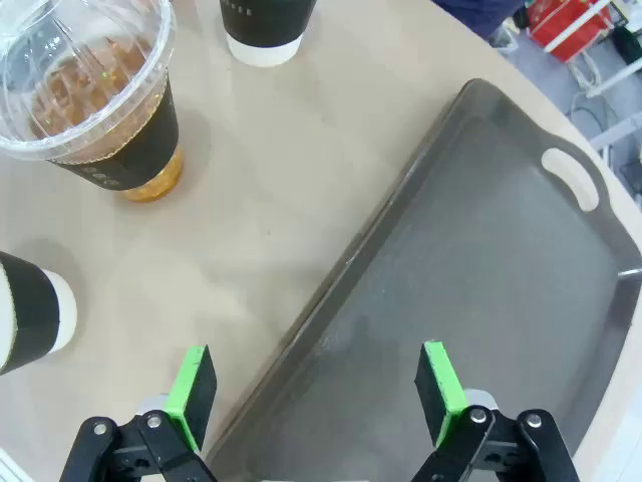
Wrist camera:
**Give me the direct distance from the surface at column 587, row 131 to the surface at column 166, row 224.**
About 2163 mm.

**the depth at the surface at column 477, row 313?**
Somewhere near 268 mm.

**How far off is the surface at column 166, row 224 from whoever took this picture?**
237 mm.

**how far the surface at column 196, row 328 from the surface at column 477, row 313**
~212 mm

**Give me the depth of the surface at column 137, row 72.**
That's 106 mm.

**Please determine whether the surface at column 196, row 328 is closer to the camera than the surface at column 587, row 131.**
Yes

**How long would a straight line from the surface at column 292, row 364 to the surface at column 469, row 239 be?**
About 167 mm.

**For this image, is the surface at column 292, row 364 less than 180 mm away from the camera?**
No

